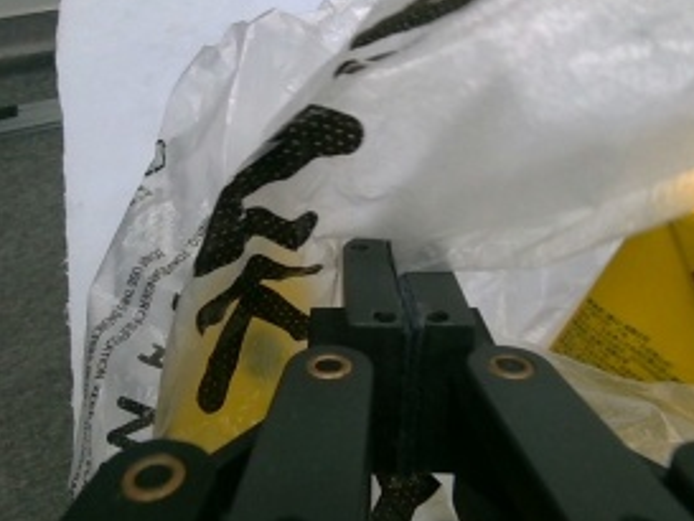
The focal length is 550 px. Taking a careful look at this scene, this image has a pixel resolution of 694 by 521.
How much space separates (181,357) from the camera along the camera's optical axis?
0.10m

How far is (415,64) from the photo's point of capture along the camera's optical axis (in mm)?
93

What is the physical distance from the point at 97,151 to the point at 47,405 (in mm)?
707

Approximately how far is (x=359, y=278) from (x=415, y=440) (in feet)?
0.08

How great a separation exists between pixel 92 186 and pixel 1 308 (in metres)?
0.82

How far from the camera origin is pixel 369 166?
9.6 cm

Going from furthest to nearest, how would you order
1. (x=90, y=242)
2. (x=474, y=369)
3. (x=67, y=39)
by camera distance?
(x=67, y=39)
(x=90, y=242)
(x=474, y=369)

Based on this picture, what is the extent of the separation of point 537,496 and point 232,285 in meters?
0.06

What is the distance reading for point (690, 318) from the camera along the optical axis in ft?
0.39

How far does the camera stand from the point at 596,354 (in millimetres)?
143

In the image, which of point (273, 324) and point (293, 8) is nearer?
point (273, 324)

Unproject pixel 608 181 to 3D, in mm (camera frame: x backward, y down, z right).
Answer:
(-102, -15, 48)

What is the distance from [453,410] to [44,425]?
88.9 cm

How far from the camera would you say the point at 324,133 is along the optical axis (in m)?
0.10

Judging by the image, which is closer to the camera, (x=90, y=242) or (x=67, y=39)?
(x=90, y=242)

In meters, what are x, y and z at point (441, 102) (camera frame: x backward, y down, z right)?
(-0.092, -0.026, 0.016)

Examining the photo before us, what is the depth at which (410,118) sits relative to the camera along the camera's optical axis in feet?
0.31

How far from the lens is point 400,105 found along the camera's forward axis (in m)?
0.09

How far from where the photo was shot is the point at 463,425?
0.07 m

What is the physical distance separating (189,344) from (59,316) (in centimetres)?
92.9

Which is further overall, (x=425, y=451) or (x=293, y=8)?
(x=293, y=8)

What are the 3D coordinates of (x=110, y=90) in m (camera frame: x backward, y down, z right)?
(-0.288, -0.091, -0.127)

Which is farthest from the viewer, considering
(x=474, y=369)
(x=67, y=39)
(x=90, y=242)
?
(x=67, y=39)
